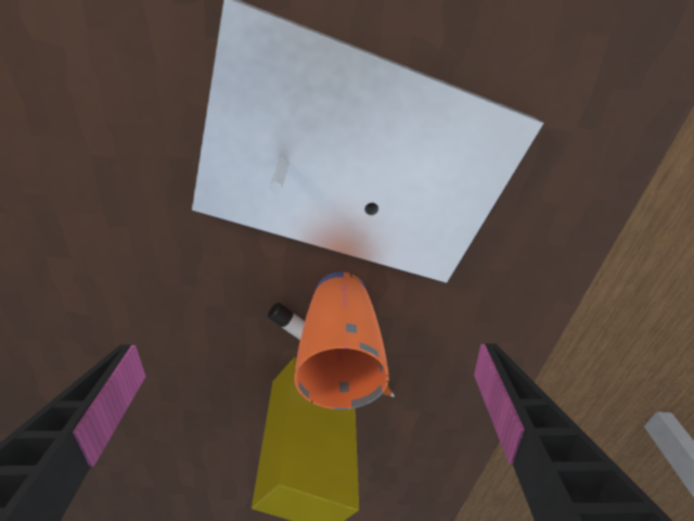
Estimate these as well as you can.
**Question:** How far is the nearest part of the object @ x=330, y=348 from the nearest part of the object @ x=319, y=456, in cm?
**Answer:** 5.1 centimeters

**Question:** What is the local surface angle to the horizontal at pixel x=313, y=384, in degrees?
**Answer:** 88 degrees

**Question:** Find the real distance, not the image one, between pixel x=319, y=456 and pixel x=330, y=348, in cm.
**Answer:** 10.8 centimeters

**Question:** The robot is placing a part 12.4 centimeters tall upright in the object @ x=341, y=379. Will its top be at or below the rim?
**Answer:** no

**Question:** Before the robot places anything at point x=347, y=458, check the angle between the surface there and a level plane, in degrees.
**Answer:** 90 degrees

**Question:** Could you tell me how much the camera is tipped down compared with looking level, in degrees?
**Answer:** 56 degrees

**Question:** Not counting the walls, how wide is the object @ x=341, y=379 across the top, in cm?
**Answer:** 5.0 centimeters

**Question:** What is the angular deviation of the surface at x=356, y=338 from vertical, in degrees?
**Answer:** 1 degree

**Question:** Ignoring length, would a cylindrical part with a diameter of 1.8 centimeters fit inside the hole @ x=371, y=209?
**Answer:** no

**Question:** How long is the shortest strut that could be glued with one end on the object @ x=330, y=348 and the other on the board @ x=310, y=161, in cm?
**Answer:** 1.9 centimeters

